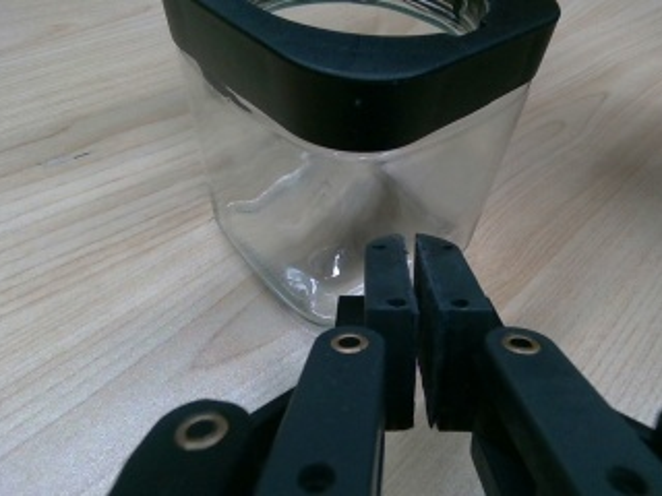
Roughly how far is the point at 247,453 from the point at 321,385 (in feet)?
0.043

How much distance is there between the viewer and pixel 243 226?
0.702ft

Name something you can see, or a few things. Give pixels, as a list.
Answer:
- black collar (371, 87)

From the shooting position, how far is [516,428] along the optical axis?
5.8cm

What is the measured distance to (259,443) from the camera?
0.062 meters

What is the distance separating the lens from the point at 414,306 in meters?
0.082

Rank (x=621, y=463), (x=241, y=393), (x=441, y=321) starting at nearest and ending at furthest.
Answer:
(x=621, y=463) → (x=441, y=321) → (x=241, y=393)

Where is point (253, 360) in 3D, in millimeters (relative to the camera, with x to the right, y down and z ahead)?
(-31, 45, 183)

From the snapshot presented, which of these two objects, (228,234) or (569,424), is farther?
(228,234)

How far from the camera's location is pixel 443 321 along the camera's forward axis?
0.078m

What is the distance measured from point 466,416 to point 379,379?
2.8cm

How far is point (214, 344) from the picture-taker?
0.185 m

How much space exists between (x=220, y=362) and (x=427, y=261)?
111 millimetres

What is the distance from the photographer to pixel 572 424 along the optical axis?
0.173 ft

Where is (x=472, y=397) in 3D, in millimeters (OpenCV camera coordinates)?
(26, 27, 80)

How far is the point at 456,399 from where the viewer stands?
3.19 inches

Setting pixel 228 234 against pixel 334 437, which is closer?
pixel 334 437
